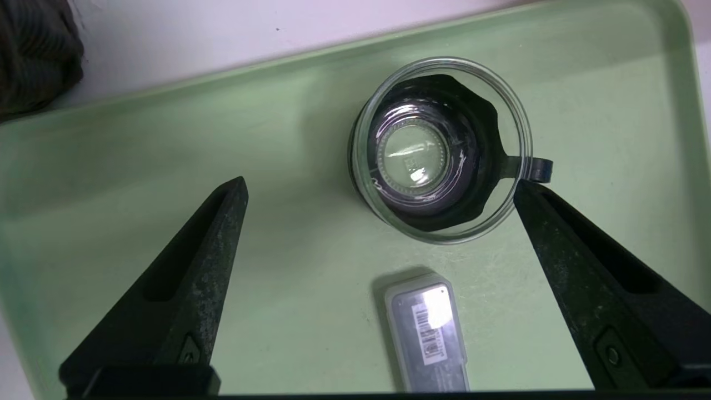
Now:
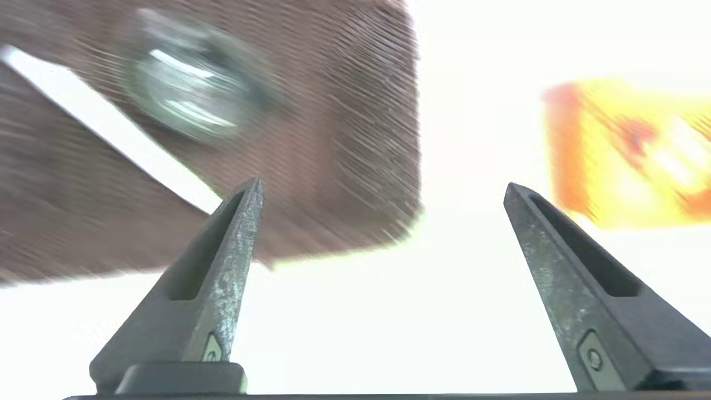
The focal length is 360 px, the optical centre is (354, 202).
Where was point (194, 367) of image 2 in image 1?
on the gripper
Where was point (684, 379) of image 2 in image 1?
on the gripper
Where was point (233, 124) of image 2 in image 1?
out of view
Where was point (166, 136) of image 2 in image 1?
out of view
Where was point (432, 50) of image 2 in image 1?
out of view
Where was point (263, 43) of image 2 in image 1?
out of view
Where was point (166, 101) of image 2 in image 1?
out of view
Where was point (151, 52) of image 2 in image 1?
out of view
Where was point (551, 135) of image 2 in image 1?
out of view
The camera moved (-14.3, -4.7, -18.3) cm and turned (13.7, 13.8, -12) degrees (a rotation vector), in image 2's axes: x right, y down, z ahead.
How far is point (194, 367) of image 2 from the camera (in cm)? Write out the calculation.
Match in image 1: it moves with the camera, so can't triangulate
Depth by eye ≈ 8.4 cm
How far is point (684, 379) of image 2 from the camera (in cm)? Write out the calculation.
Match in image 1: it moves with the camera, so can't triangulate
Depth by eye ≈ 8.4 cm
